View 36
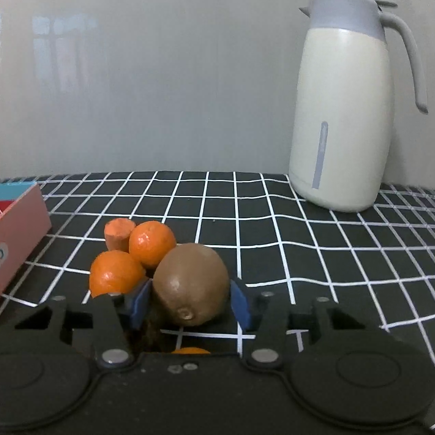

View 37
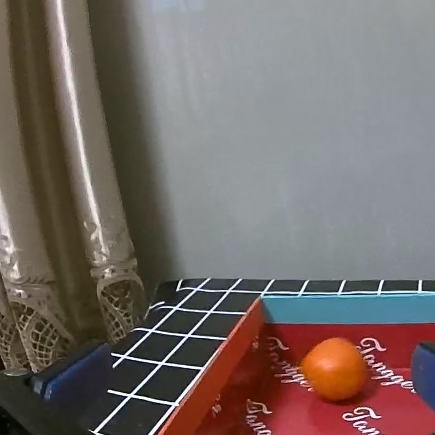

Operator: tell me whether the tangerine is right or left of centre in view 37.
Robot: right
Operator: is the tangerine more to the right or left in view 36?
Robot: left
